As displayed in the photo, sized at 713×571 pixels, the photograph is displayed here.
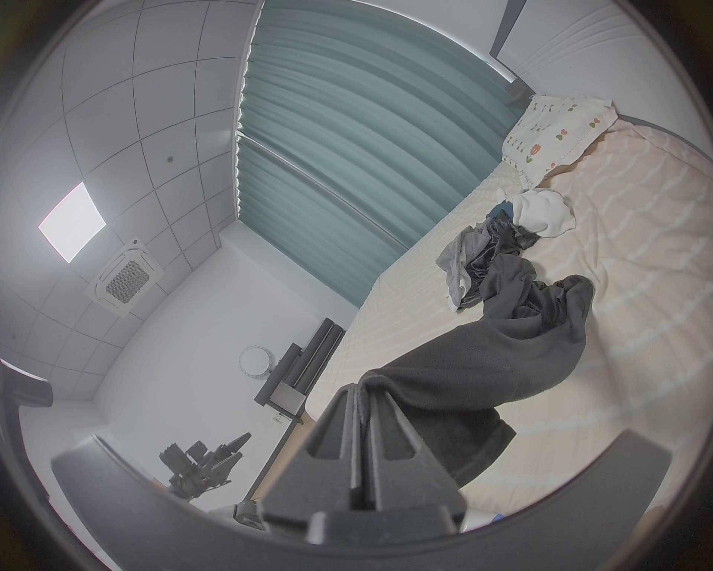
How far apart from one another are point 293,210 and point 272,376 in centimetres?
234.7

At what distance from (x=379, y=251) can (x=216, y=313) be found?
9.136 feet

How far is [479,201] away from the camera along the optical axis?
86.8 centimetres

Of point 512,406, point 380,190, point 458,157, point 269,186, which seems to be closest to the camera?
point 512,406

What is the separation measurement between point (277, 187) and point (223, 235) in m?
1.532

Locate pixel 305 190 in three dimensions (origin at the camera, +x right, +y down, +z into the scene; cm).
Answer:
(-59.3, -111.9, 209.8)

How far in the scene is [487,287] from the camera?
1.301 ft

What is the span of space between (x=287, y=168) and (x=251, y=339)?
2557mm

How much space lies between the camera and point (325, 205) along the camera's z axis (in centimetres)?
213.4

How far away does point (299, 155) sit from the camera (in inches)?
69.77

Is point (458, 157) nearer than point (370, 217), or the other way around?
point (458, 157)

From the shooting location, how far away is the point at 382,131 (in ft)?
4.323

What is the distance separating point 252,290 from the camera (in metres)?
3.148

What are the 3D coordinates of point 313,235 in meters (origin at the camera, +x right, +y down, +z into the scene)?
(-0.573, -0.691, 2.592)

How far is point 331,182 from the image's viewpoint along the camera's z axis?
1.888 m

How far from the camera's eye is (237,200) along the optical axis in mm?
2780

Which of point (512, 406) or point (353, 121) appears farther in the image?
point (353, 121)

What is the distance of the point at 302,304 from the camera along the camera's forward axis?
316.6cm

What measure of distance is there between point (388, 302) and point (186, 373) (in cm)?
323.7

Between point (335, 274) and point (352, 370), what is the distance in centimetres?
213.0

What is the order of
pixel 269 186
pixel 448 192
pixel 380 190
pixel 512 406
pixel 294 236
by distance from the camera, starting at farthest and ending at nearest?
pixel 294 236, pixel 269 186, pixel 380 190, pixel 448 192, pixel 512 406

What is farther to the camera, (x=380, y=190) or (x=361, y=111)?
(x=380, y=190)

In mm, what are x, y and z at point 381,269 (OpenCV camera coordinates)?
(346, -210, 2485)
